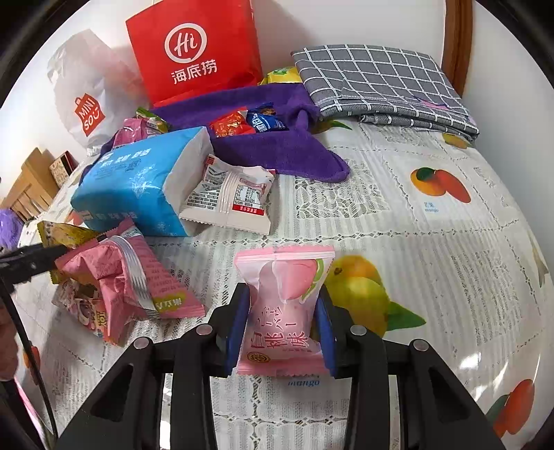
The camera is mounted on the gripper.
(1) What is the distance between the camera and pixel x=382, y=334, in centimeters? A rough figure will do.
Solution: 11 centimeters
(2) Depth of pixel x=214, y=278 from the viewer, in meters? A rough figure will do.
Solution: 0.14 meters
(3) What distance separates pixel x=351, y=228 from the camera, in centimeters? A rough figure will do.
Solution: 16 centimeters
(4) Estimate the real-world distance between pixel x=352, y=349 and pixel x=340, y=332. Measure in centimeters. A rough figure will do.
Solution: 1 centimeter
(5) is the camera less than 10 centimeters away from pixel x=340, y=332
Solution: yep
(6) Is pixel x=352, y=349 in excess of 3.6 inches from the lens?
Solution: nope
